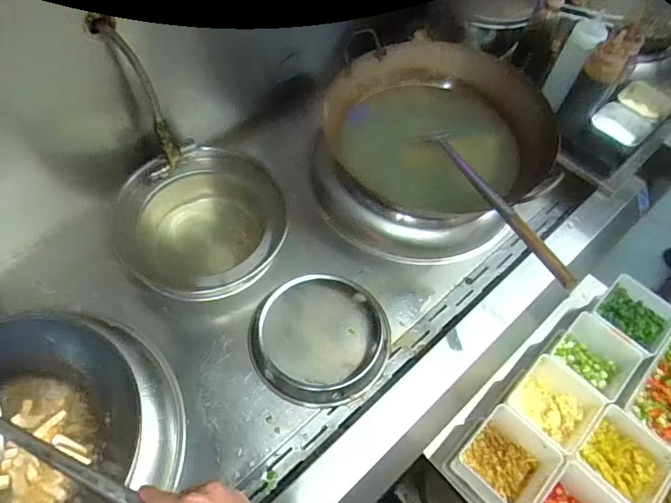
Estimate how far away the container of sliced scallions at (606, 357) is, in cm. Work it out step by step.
Opposite edges: (567, 330), (629, 380)
True size: about 13.4 cm
Size in pixels = sqrt((629 - 567)^2 + (380 - 330)^2) = 80 px
Focal length: about 490 px
Distance from the camera = focal length * true size / size in pixels = 490 * 13.4 / 80 = 82.1 cm
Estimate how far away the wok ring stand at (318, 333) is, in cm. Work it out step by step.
Opposite edges: (247, 340), (390, 340)
True size: about 24.7 cm
Size in pixels = 390 - 247 = 143 px
Distance from the camera = focal length * true size / size in pixels = 490 * 24.7 / 143 = 84.6 cm
